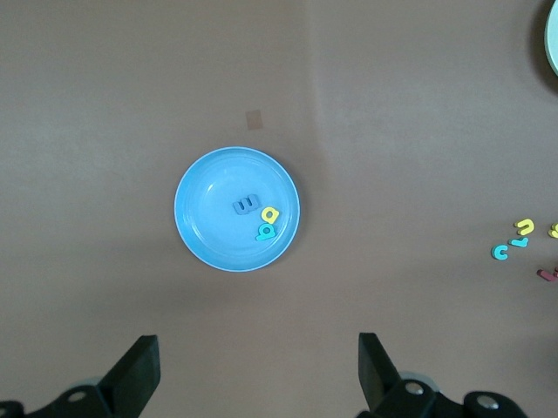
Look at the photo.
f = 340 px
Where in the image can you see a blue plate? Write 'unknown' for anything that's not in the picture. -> (206, 235)
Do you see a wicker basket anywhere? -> No.
